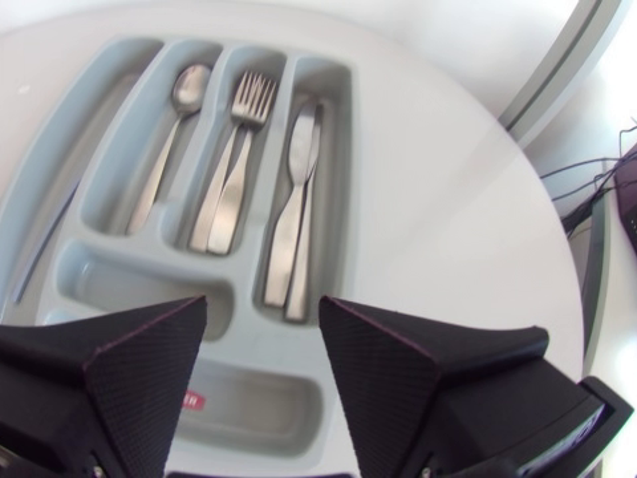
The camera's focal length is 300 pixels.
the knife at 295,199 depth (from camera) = 23.5 centimetres.
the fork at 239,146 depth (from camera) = 25.9 centimetres.
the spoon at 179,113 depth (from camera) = 26.1 centimetres.
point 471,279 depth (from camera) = 26.9 centimetres.
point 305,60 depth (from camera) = 27.5 centimetres.
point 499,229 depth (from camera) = 30.7 centimetres.
